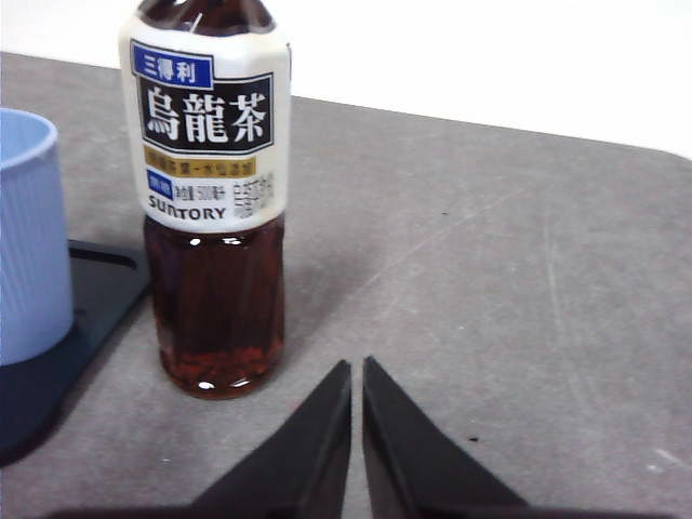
The side-to-side move that centers the gripper on the dark bottle is 5.6 cm to the left.
The up/down offset of the dark bottle from the tool axis, in the gripper's frame, is 2.2 cm up.
The dark bottle lies ahead of the gripper tips, along the gripper axis, by 7.9 cm.
